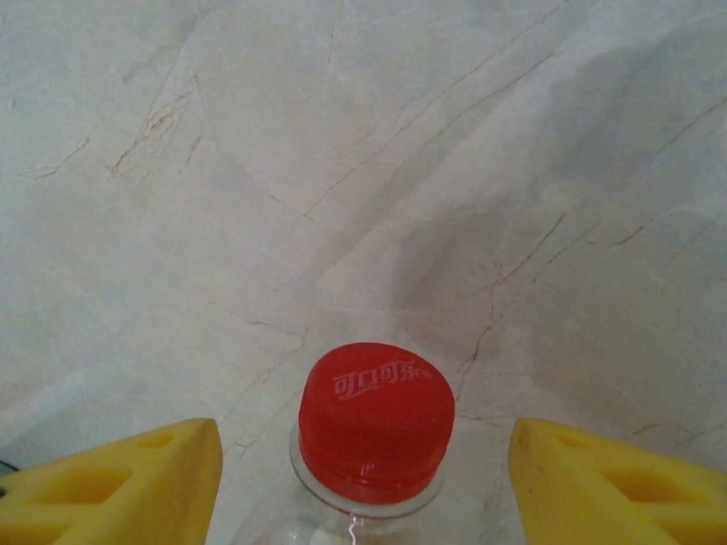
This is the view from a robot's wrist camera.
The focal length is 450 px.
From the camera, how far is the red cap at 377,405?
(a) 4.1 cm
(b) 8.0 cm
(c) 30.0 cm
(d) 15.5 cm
b
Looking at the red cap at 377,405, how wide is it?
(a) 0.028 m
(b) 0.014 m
a
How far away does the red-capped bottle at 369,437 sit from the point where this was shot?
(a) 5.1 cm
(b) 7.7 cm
b
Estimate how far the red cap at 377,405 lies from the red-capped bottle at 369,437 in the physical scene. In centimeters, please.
0.6 cm.
